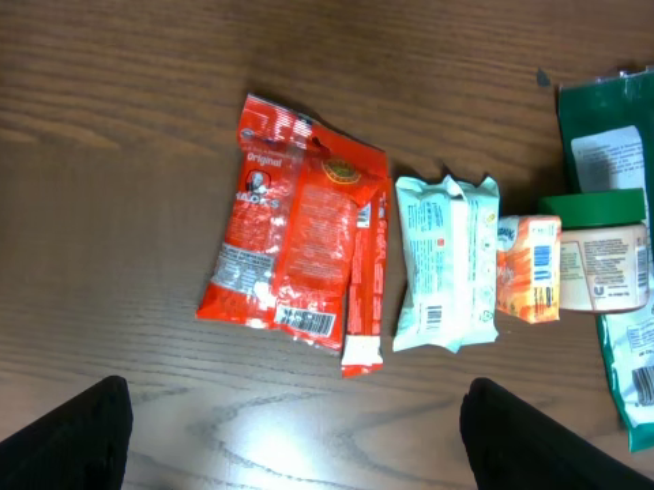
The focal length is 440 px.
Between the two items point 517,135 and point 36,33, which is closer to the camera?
point 36,33

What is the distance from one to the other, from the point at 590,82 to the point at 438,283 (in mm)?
210

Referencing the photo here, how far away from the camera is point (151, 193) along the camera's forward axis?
324mm

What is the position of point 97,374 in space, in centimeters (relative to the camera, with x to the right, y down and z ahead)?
(-17.7, 10.0, 32.6)

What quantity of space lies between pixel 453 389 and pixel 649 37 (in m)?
0.33

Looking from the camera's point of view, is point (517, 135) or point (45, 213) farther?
point (517, 135)

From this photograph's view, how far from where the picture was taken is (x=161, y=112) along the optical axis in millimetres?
322

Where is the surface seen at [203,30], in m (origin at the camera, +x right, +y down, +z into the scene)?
(-0.093, -0.160, 0.323)

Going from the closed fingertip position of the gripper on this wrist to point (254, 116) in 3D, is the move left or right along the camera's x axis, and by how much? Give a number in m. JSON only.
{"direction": "left", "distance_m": 0.044}

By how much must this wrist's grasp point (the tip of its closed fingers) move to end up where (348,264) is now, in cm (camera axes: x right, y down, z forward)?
(2.3, -2.0, 22.7)

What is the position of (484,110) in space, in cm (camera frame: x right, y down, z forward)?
(12.3, -10.6, 35.9)

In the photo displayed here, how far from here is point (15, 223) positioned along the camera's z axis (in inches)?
12.21

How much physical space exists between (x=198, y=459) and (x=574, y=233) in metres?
0.33

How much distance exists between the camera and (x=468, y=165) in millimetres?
360

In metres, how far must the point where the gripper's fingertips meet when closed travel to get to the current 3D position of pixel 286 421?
0.28

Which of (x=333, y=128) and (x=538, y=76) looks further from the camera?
(x=538, y=76)

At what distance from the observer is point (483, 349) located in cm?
37.2

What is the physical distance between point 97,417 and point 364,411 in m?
0.31

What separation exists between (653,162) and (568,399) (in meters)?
0.20

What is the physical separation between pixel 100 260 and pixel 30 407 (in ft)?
0.41

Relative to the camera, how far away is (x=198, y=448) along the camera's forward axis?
1.119 feet

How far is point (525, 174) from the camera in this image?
0.37 m

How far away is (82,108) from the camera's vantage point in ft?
1.03

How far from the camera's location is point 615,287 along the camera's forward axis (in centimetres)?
31.3

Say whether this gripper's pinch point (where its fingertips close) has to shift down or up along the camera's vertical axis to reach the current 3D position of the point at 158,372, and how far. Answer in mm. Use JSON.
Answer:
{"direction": "down", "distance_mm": 65}
